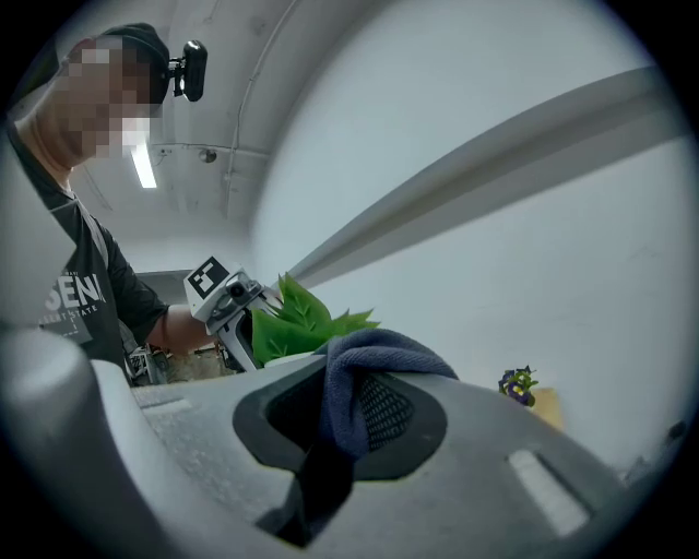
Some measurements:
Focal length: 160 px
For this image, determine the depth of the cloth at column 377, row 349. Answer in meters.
0.080
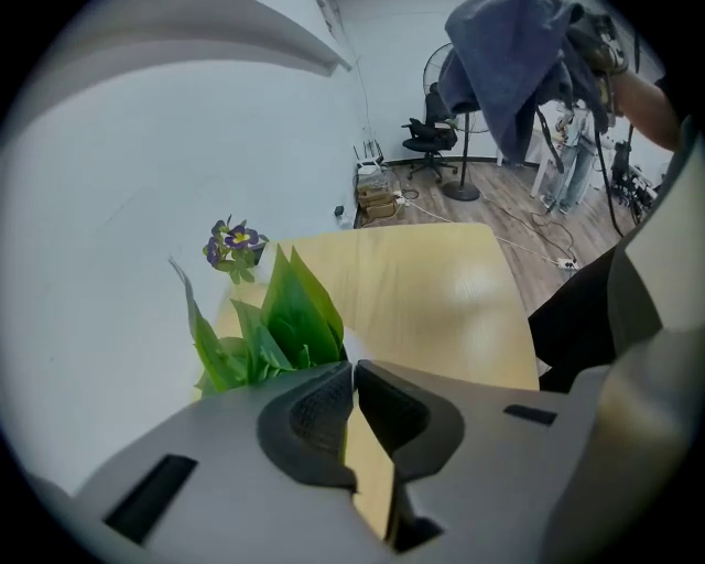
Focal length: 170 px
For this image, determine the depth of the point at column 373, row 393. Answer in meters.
0.083
